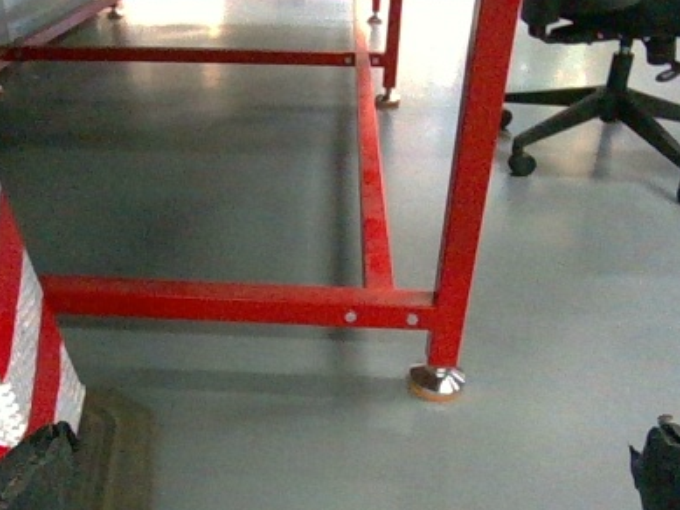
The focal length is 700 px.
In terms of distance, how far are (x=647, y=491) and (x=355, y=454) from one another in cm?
81.4

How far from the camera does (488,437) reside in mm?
925

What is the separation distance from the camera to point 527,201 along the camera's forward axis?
1.58 meters

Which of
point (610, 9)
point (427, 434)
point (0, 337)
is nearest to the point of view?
point (0, 337)

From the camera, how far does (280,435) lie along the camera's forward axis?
90.6cm

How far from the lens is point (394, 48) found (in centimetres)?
208.0

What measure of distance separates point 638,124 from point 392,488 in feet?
4.02

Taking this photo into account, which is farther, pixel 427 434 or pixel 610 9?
pixel 610 9

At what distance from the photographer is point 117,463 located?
0.80 metres

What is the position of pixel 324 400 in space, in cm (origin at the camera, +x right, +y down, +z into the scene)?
(-2.3, 20.4, 96.9)

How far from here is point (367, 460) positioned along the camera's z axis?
34.59 inches

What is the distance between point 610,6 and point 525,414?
95.8 cm

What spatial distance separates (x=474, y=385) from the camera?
39.88 inches

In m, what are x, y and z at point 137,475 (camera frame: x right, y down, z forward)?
(-0.237, 0.259, 0.793)

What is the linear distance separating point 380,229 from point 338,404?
29.9 cm

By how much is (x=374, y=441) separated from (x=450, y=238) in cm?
27.9

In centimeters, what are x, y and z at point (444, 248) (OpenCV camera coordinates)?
(13.0, -0.7, 89.4)

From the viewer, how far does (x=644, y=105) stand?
179.1cm

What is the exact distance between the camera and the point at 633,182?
1.70 meters

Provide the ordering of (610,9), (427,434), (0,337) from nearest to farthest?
(0,337) → (427,434) → (610,9)

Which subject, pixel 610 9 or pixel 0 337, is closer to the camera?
pixel 0 337

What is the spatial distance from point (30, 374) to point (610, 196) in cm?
134.8
